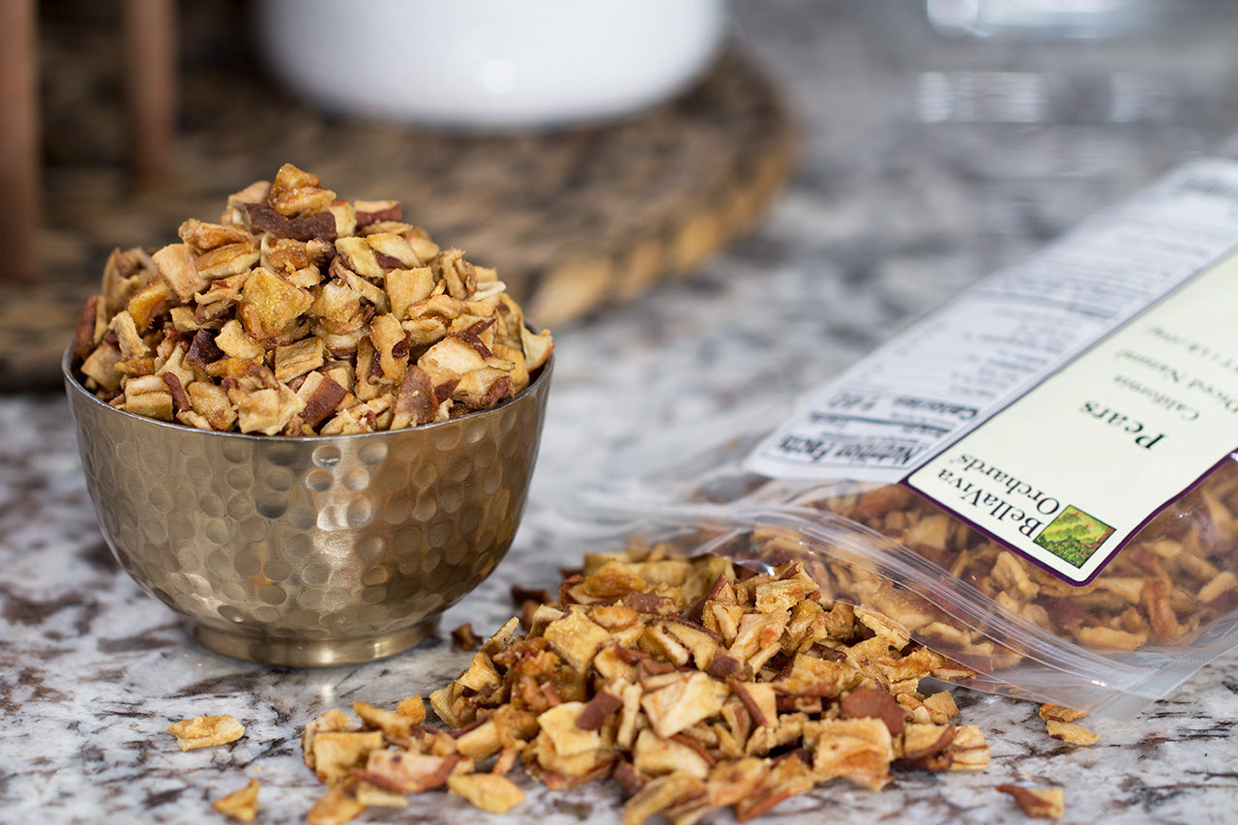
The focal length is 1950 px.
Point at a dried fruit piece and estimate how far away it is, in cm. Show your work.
Location: (206, 731)
Opposite edges: (172, 733), (244, 727)
Apparent span = √((244 − 172)² + (733 − 727)²) = 72 px
True span ≈ 1.7 cm
Distance from the camera = focal length × true span / apparent span = 1950 × 1.7 / 72 = 46.0 cm
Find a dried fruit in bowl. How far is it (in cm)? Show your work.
Location: (304, 320)
Opposite edges: (80, 316), (548, 335)
Apparent span = √((548 − 80)² + (335 − 316)²) = 468 px
True span ≈ 10.8 cm
Distance from the camera = focal length × true span / apparent span = 1950 × 10.8 / 468 = 45.0 cm
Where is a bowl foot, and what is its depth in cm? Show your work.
Location: (312, 648)
Opposite edges: (198, 640), (436, 626)
Apparent span = √((436 − 198)² + (640 − 626)²) = 238 px
True span ≈ 5.8 cm
Distance from the camera = focal length × true span / apparent span = 1950 × 5.8 / 238 = 47.5 cm
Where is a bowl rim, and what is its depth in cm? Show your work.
Location: (291, 440)
Opposite edges: (65, 384), (536, 392)
Apparent span = √((536 − 65)² + (392 − 384)²) = 471 px
True span ≈ 10.9 cm
Distance from the camera = focal length × true span / apparent span = 1950 × 10.9 / 471 = 45.1 cm
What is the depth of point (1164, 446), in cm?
48.5
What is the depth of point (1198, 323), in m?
0.52
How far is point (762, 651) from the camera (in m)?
0.46
